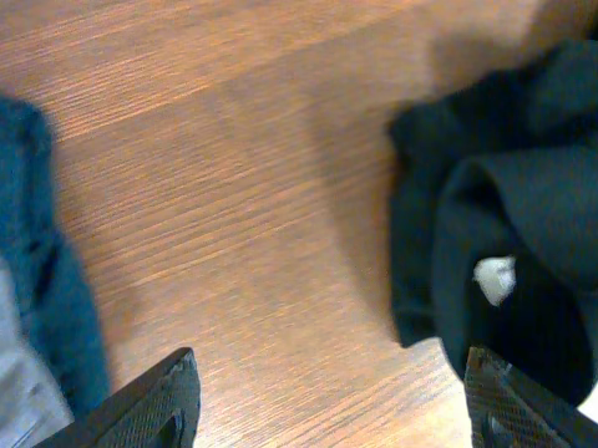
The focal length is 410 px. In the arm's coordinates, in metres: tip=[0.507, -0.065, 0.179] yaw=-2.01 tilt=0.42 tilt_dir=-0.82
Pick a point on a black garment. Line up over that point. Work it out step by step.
Black garment: at (553, 156)
Going straight down, the gripper lands at: (288, 254)
Offset right in the picture ≈ 0.145 m
Offset up in the picture ≈ 0.065 m
Picture right, in the arm's axes = (cos(yaw), sin(yaw)) = (cos(-2.01), sin(-2.01)) = (-0.425, -0.905)
Picture up, in the arm's axes = (-sin(yaw), cos(yaw)) = (0.905, -0.425)
Move = offset right · picture right + offset up · picture up = 0.145 · (-0.425, -0.905) + 0.065 · (0.905, -0.425) = (-0.003, -0.159) m
New position = tip + move = (0.507, -0.065) + (-0.003, -0.159) = (0.504, -0.224) m
Length of the move = √((-0.003)² + (-0.159)²) = 0.159 m
Already lined up (within 0.02 m)? 0.159 ≥ 0.02, so no
